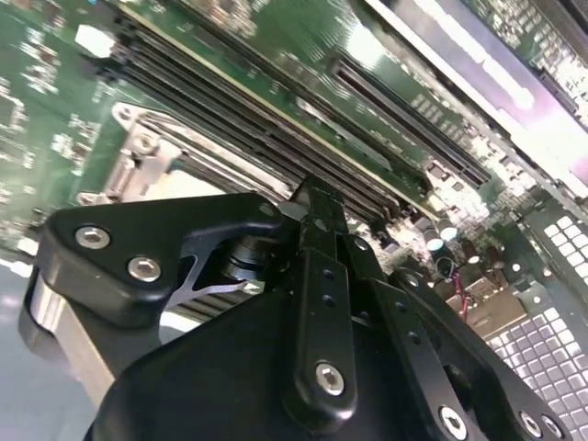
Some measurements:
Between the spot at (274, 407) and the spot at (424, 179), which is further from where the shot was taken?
the spot at (424, 179)
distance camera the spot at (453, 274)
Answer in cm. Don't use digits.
nineteen centimetres
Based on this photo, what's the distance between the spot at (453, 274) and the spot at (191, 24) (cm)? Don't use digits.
seventeen centimetres
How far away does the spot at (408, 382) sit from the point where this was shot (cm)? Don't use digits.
seven centimetres
